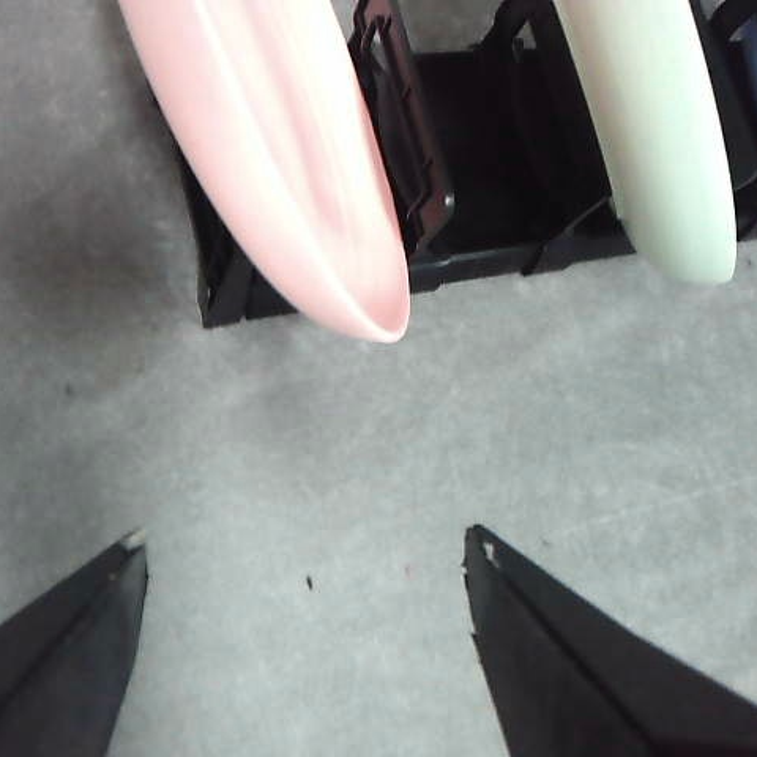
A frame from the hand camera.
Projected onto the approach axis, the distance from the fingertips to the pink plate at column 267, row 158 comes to 6.5 cm.
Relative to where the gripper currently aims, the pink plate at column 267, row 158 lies 1.0 cm to the left and 6.1 cm up.
